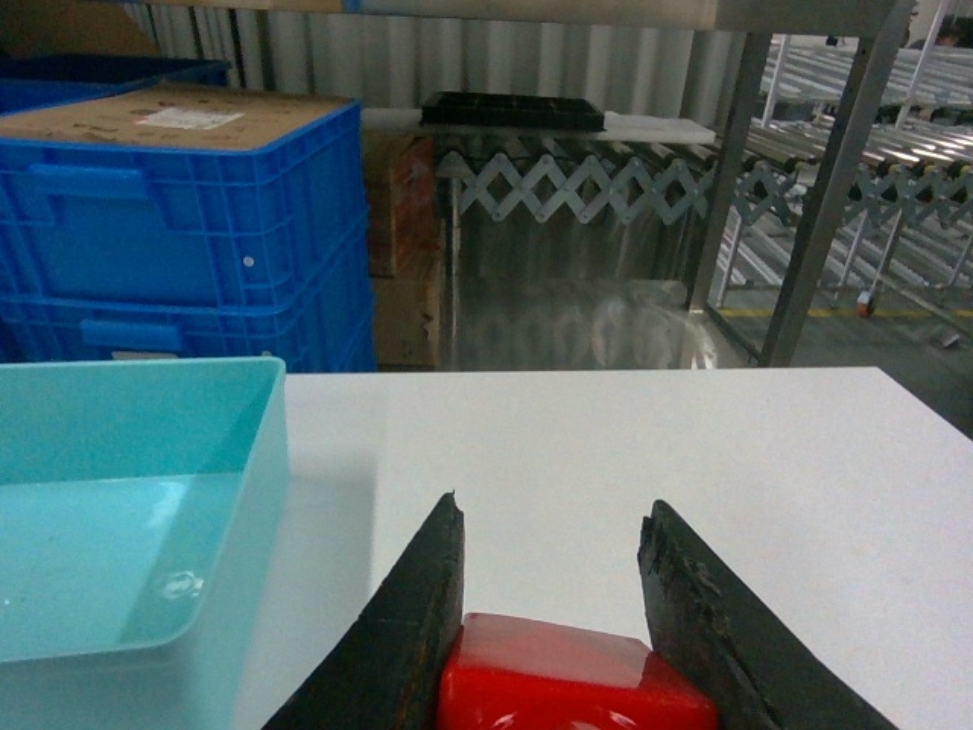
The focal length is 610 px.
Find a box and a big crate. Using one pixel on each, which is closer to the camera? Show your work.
Box: pixel (400, 178), depth ≈ 101.8 cm
Big crate: pixel (309, 330), depth ≈ 72.0 cm
Depths: 72.0 < 101.8
Closer to the camera: big crate
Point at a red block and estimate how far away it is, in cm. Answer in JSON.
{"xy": [519, 672], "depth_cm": 6.9}
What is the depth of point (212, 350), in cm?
64.9
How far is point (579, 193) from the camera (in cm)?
150.3
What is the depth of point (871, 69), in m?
0.836
